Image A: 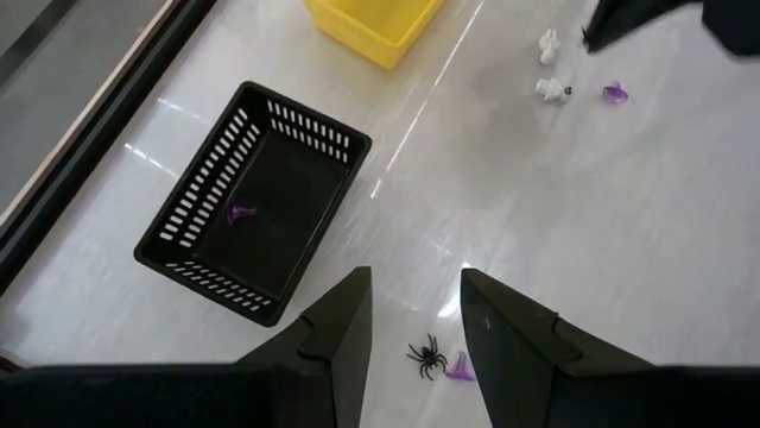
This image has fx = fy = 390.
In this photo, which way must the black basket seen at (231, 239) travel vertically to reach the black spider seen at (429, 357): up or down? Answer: down
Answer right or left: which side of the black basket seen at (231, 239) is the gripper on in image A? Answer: right
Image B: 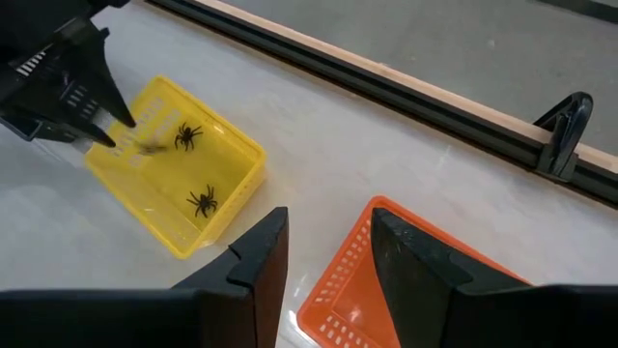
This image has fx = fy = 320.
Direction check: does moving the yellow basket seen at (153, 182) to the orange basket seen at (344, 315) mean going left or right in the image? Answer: right
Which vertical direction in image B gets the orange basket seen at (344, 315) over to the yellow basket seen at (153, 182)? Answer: up
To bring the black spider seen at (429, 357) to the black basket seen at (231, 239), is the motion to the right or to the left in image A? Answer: left
